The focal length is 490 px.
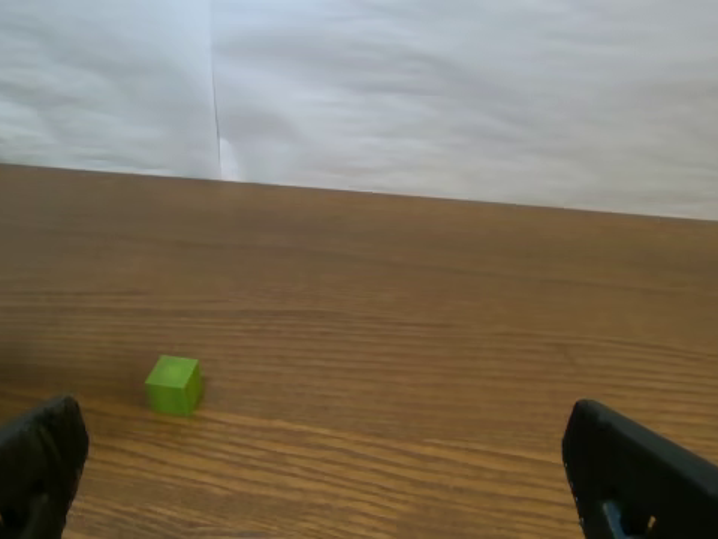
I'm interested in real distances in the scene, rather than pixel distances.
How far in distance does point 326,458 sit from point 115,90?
1.783 ft

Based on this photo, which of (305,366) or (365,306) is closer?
(305,366)

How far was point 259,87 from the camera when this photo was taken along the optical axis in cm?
58.6

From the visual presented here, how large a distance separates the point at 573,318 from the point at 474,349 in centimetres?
10.4

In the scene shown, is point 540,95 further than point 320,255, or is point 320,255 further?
point 540,95

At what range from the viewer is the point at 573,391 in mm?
355

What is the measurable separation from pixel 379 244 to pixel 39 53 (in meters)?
0.490

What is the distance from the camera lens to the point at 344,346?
0.378 meters

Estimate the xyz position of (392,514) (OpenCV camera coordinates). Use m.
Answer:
(0.018, 0.132, 0.263)

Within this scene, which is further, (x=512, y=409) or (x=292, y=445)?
(x=512, y=409)

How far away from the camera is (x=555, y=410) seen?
0.337 m

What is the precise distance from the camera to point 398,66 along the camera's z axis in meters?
0.563

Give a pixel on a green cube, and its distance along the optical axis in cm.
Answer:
[174,384], 29.5 cm

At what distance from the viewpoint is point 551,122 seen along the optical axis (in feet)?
1.906

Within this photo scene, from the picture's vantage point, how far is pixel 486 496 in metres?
0.278

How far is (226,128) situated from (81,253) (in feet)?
0.798

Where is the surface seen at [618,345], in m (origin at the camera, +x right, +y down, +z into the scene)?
(0.205, 0.060, 0.403)

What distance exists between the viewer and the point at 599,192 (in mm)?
619

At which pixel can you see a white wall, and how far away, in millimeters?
(445, 90), 573 millimeters
